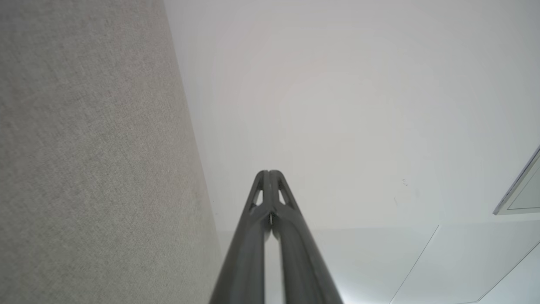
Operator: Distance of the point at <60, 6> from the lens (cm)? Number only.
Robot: 14.1
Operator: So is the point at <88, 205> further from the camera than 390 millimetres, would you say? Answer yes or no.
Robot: No
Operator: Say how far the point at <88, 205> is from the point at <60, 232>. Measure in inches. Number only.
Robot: 1.0
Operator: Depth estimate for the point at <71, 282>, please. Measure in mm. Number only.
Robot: 150
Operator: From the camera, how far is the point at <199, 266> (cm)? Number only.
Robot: 36.6
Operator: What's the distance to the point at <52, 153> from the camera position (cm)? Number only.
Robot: 13.8
